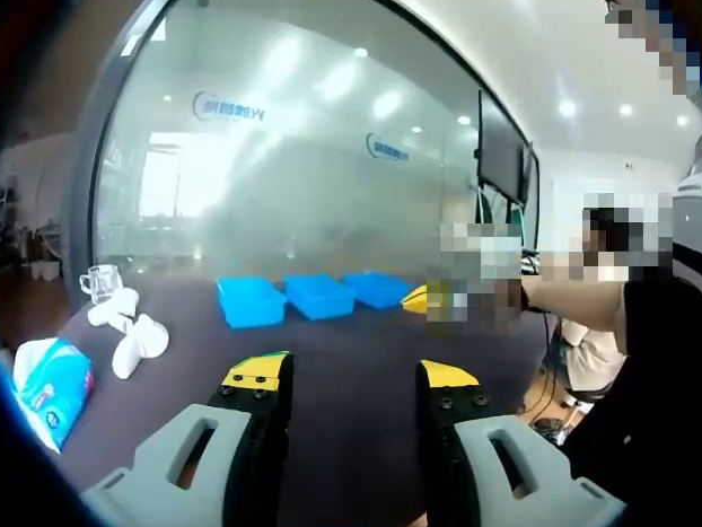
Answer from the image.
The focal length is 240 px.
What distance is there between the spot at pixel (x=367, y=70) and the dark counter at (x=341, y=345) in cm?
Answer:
My estimate is 102.7 cm.
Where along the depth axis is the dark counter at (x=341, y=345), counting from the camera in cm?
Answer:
It's roughly 39.3 cm from the lens.
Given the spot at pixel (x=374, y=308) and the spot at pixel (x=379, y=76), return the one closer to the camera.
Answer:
The closer one is the spot at pixel (x=374, y=308).
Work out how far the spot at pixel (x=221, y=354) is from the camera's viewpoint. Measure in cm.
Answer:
About 30.3 cm from the camera.
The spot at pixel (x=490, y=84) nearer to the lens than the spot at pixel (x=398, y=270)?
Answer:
No.
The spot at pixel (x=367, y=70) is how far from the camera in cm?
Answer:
About 76.4 cm.
